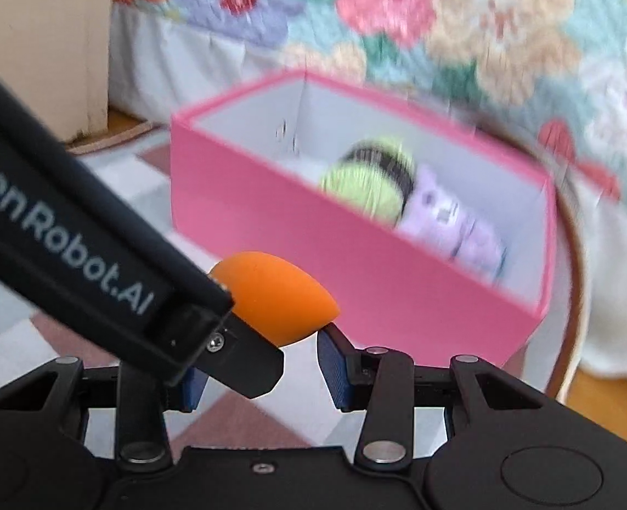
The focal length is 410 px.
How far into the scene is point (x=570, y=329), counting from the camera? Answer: 34 centimeters
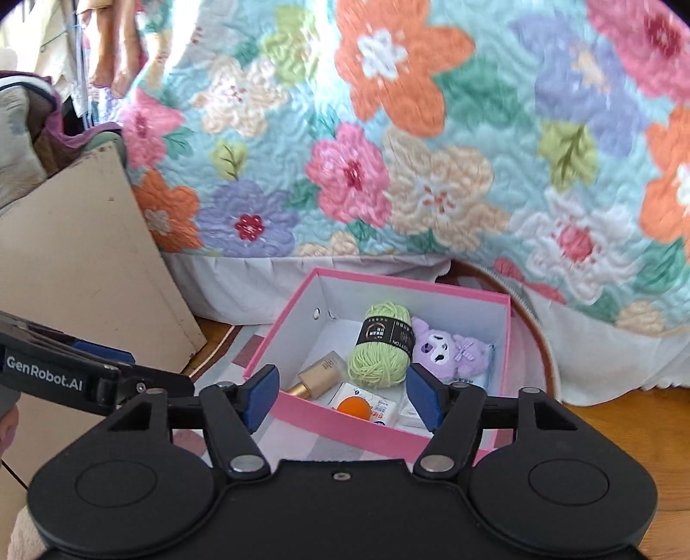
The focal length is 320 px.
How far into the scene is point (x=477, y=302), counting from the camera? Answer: 40 centimeters
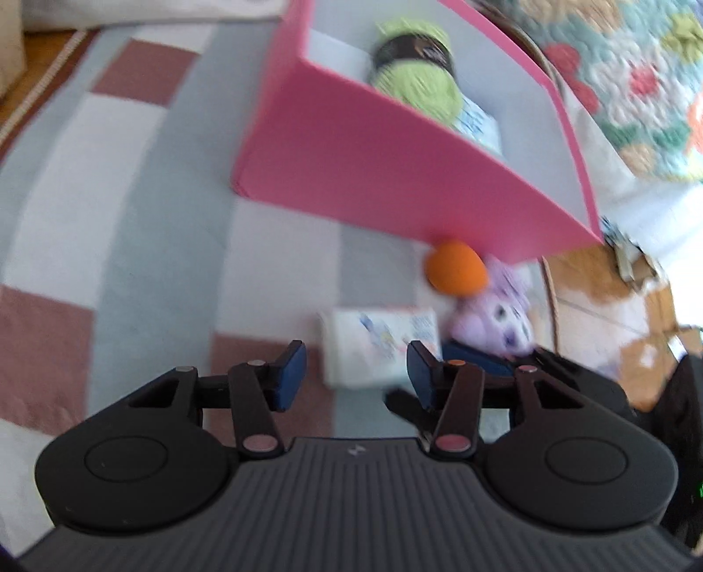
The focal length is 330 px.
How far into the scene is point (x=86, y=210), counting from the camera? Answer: 13 centimeters
